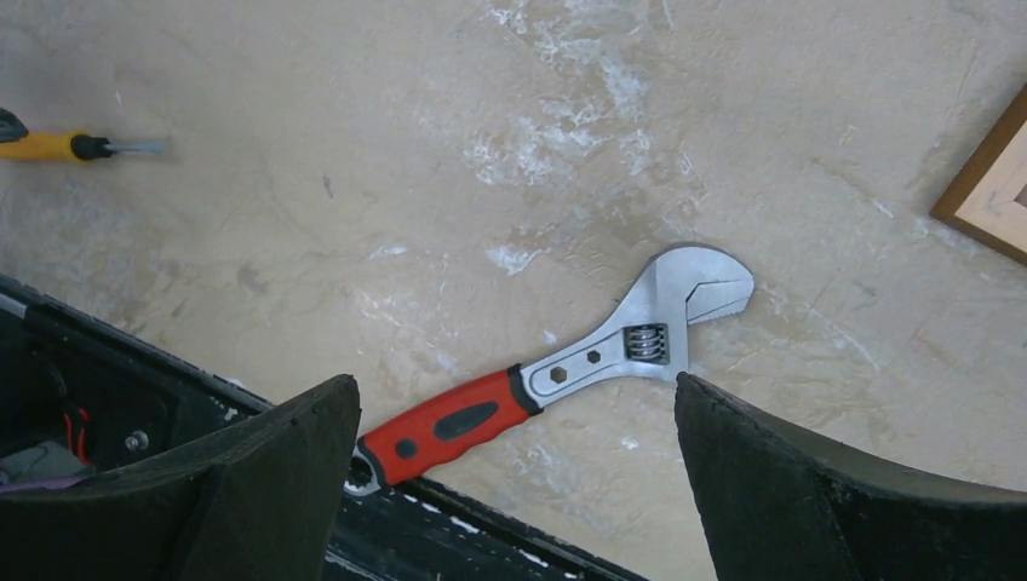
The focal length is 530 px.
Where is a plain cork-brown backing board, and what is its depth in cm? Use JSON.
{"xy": [982, 205], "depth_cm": 21.2}
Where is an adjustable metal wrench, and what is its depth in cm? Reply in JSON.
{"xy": [693, 285], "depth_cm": 24.7}
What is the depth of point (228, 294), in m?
0.321
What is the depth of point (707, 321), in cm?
26.2
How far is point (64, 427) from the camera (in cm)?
35.0
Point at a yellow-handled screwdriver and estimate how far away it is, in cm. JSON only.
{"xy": [73, 144], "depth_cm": 30.5}
